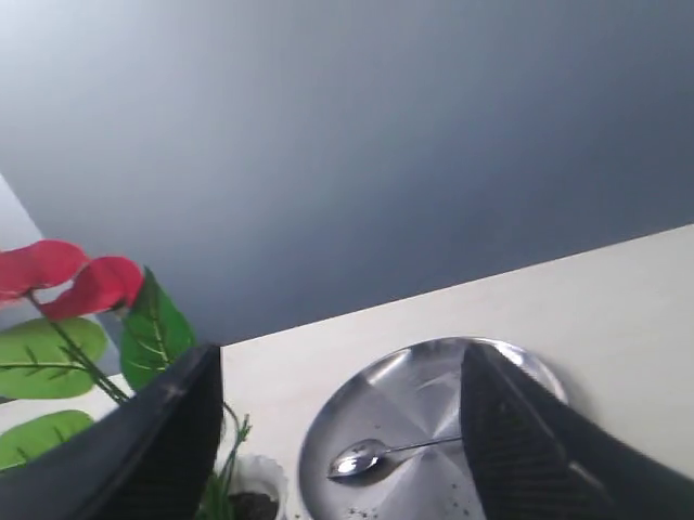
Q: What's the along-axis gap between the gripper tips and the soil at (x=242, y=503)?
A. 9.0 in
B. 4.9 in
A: A
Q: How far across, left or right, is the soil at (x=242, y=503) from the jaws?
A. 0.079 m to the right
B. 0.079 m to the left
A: B
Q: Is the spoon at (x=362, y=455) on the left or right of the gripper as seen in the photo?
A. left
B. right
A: B
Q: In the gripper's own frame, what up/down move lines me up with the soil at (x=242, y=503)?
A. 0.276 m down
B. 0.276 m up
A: A
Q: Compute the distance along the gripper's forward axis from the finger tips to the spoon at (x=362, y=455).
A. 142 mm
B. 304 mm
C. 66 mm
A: B
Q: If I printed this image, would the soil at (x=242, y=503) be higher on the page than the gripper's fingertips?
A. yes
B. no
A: B
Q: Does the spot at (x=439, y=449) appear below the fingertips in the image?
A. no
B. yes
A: B
